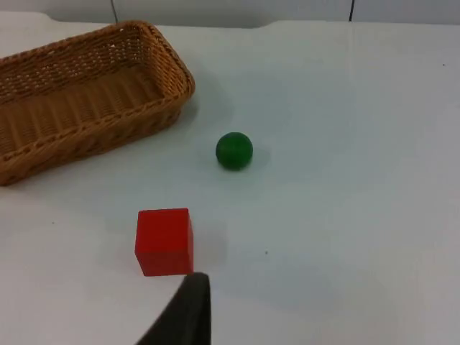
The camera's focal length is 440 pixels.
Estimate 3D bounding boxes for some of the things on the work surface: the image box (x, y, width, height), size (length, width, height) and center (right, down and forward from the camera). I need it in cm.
red cube: [135, 208, 58, 68]; [5.0, 4.5, 5.0]; [-6.0, 7.1, 42.6] cm
green ball: [216, 132, 37, 38]; [4.1, 3.2, 3.9]; [0.6, -1.8, 50.8] cm

